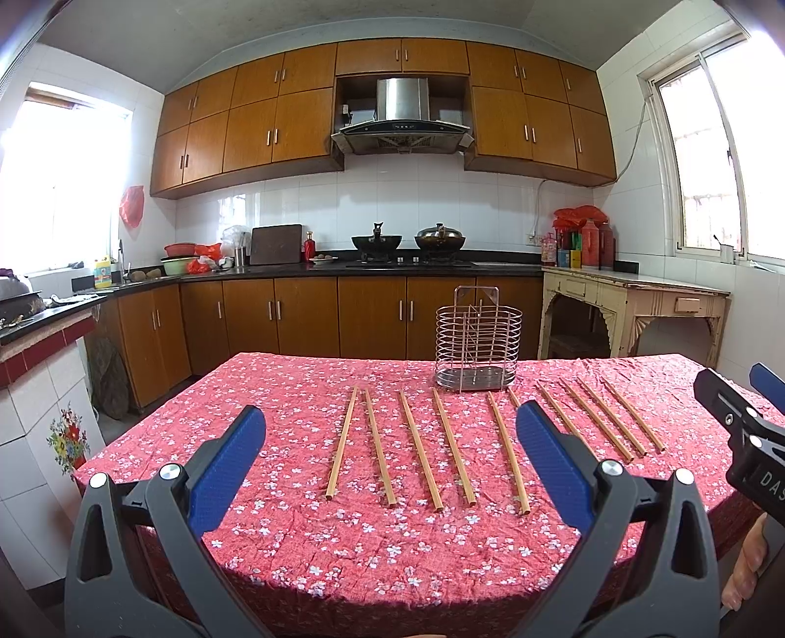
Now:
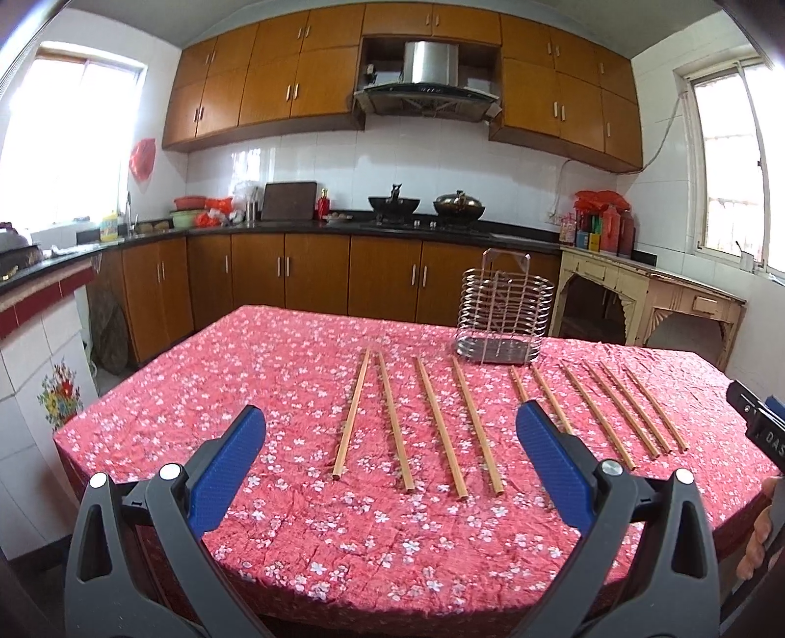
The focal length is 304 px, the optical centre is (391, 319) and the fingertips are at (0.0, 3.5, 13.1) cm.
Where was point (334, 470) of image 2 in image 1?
[327, 492]
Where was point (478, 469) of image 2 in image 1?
[454, 485]
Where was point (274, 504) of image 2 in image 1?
[277, 521]
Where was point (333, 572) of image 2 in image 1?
[328, 573]
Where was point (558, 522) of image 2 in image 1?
[528, 526]
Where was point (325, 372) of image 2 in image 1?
[317, 410]
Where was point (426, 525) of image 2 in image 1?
[406, 533]
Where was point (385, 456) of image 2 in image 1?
[371, 478]
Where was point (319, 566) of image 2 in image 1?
[316, 568]
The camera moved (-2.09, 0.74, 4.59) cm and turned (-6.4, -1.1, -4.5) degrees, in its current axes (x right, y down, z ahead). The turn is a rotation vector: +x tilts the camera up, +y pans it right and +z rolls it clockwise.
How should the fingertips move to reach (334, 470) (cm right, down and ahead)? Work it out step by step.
Same point in image 1: (327, 492)
Lens distortion: too large to triangulate
Depth by eye ≈ 22.2 cm
Right of the camera ≈ -4.7 cm
Down from the camera ≈ 12.3 cm
Offset = (right, down, depth) - fingertips = (-4.7, 12.3, 22.2) - (0.0, 3.5, 13.1) = (-4.7, 8.8, 9.1) cm
Between the fingers? no
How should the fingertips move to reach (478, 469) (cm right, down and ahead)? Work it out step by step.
Same point in image 1: (454, 485)
Lens distortion: too large to triangulate
Depth by eye ≈ 23.6 cm
Right of the camera ≈ 7.6 cm
Down from the camera ≈ 13.3 cm
Offset = (right, down, depth) - fingertips = (7.6, 13.3, 23.6) - (0.0, 3.5, 13.1) = (7.6, 9.8, 10.5) cm
Between the fingers? no
